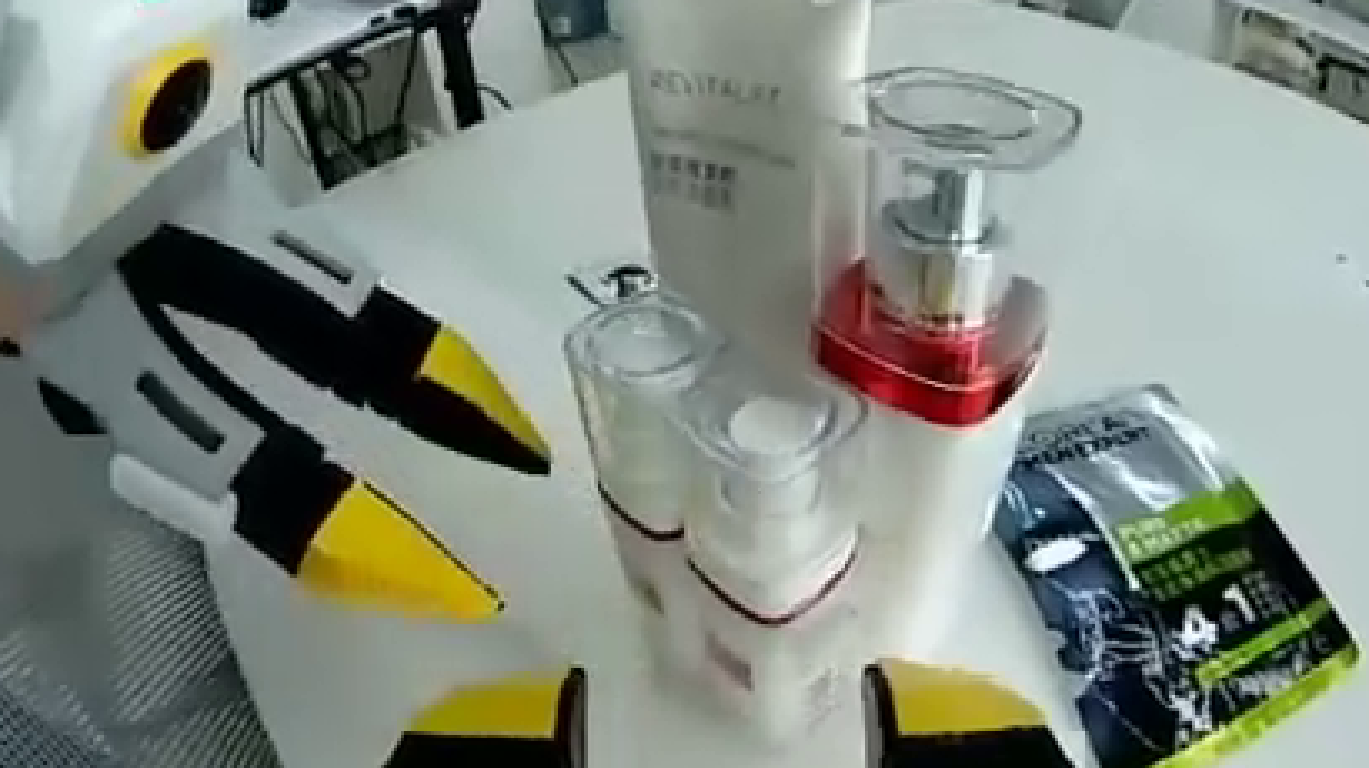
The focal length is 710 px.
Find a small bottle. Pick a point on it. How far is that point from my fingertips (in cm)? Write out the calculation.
Where the fingertips would meet: pixel (788, 644), depth ≈ 12.8 cm
Small bottle: pixel (772, 489), depth ≈ 11.1 cm
Forward = object depth - fingertip depth = 11.1 - 12.8 = -1.7 cm
Right of the fingertips ≈ -0.4 cm
Down from the fingertips ≈ -3.4 cm
Distance = √(forward² + right² + down²) = √((-1.7)² + (-0.4)² + (-3.4)²) = 3.8 cm
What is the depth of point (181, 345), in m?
0.13
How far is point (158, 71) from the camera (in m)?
0.09
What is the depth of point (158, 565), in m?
0.23
